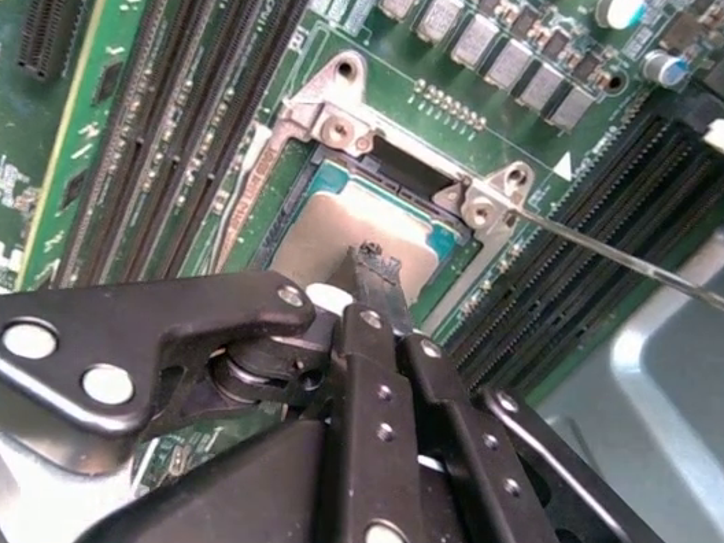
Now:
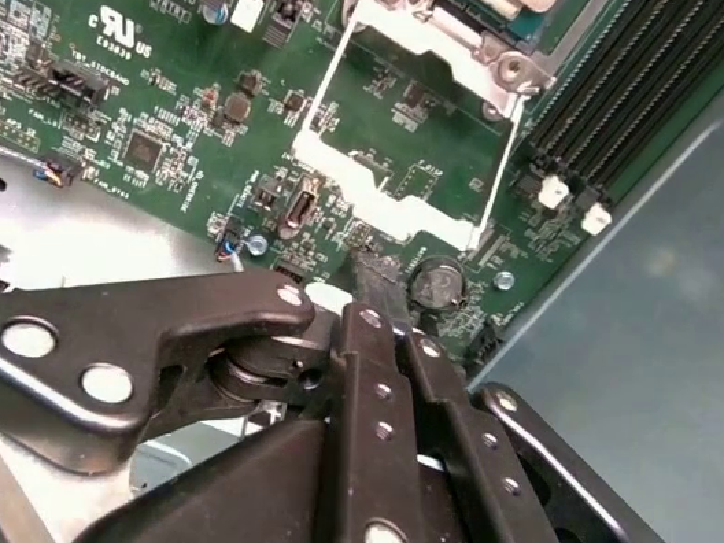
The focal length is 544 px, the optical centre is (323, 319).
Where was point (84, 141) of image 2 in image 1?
out of view
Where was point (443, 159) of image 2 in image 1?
hidden
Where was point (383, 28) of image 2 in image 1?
hidden
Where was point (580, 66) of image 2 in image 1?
hidden
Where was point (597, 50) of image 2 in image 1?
hidden
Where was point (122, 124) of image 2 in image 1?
hidden
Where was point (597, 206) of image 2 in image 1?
hidden
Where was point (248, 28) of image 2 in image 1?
hidden
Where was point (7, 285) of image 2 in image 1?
out of view
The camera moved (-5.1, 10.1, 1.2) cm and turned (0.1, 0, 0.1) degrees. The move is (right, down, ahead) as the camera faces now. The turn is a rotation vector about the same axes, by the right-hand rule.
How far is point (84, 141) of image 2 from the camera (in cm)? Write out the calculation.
In image 1: out of view, so can't triangulate
Depth ≈ 19.2 cm
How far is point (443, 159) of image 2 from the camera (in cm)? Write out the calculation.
In image 1: hidden, so can't triangulate
Depth ≈ 19.5 cm
